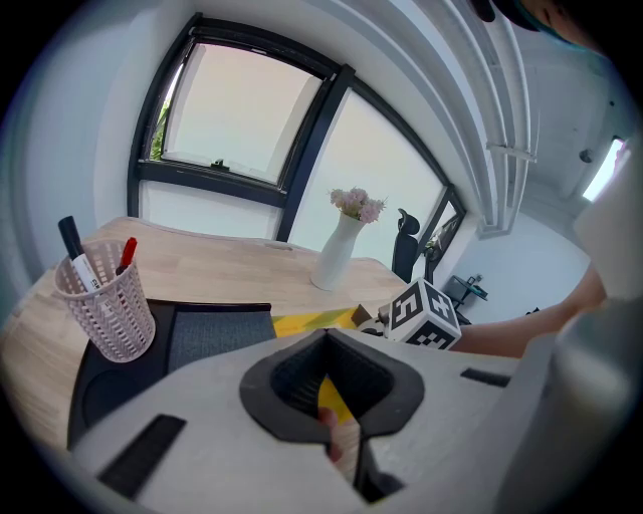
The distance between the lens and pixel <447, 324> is 12.6 centimetres.
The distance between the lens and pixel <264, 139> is 77.3 centimetres.
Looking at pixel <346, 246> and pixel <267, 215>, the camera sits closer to pixel <346, 246>.
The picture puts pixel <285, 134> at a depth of 78.3 centimetres.
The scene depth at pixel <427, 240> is 173.2 centimetres.
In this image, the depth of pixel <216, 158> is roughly 72.7 centimetres.
